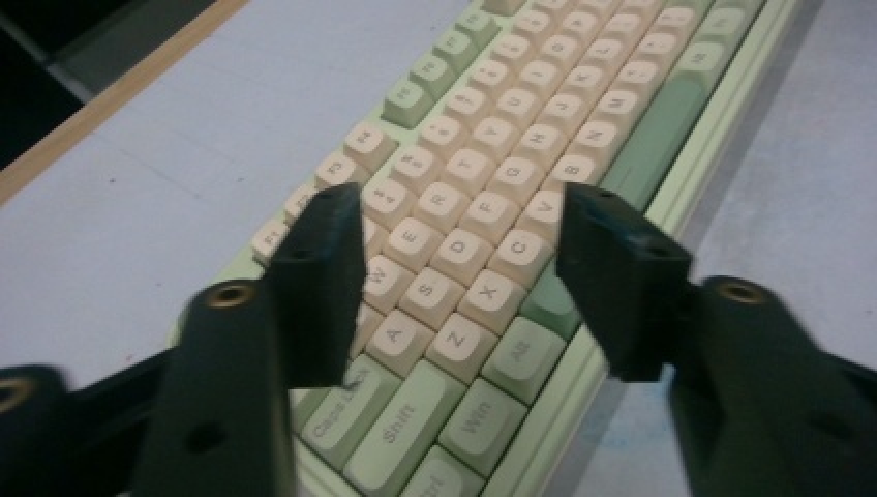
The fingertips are 0.074 meters off the work surface.
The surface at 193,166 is 0.000 meters above the work surface.
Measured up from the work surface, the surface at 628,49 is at 0.027 meters.
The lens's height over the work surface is 0.159 meters.
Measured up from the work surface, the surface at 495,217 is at 0.030 meters.
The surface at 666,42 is 0.030 meters above the work surface.
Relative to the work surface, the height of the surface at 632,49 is 0.026 meters.
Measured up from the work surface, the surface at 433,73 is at 0.037 meters.
